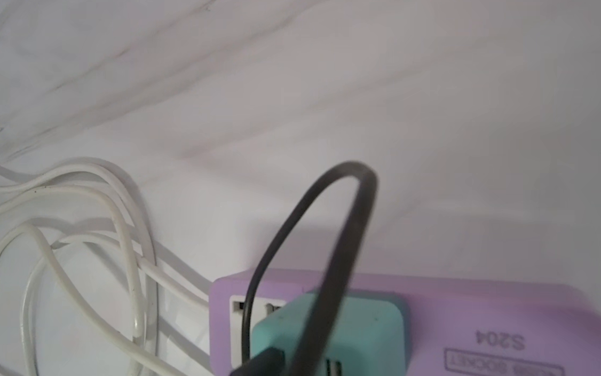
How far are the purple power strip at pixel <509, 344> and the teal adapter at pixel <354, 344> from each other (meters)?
It's about 0.056 meters.
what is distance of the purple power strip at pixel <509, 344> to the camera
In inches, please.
That's 4.5 inches.
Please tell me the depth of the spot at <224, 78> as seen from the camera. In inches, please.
Estimated at 8.5 inches.
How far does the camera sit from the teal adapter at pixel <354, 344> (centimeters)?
9.5 centimeters, roughly.
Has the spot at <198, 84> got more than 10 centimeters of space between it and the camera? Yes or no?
yes
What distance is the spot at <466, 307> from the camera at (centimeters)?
Depth: 12.1 centimeters.
